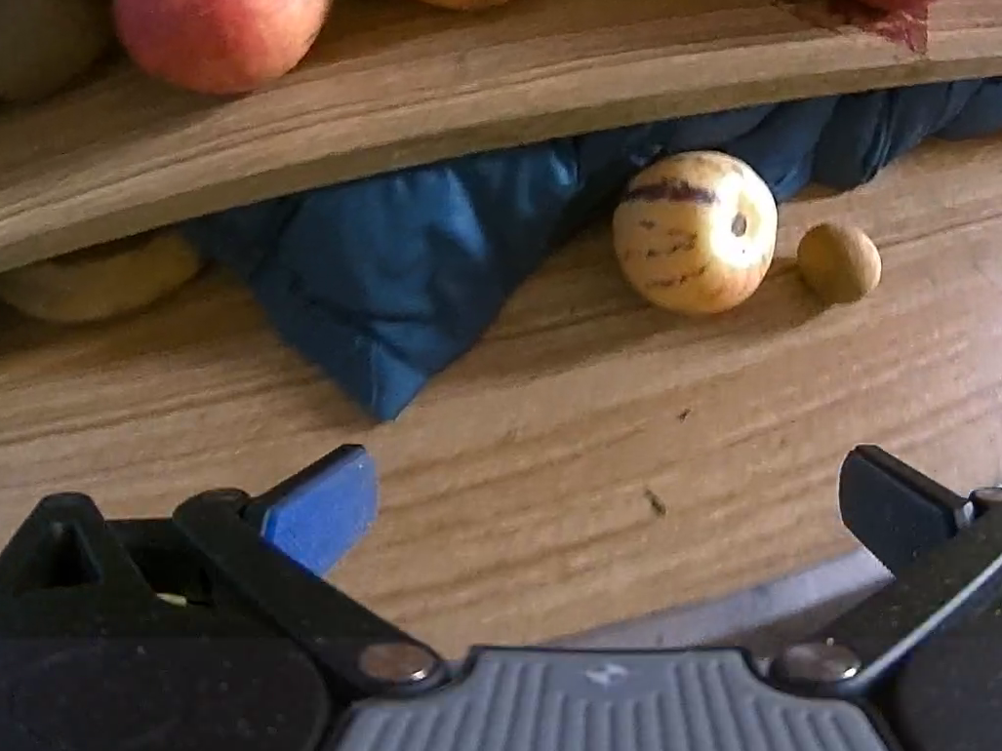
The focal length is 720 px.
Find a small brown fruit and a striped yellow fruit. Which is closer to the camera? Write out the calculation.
Small brown fruit: at (839, 261), depth ≈ 22.3 cm
Striped yellow fruit: at (693, 232), depth ≈ 19.7 cm
Comparison: 19.7 < 22.3
Closer to the camera: striped yellow fruit
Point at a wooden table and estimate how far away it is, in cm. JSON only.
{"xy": [944, 342], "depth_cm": 23.1}
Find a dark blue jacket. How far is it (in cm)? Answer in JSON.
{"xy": [408, 264], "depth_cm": 20.0}
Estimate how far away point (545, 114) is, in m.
0.19
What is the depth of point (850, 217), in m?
0.26
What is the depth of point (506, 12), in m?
0.20
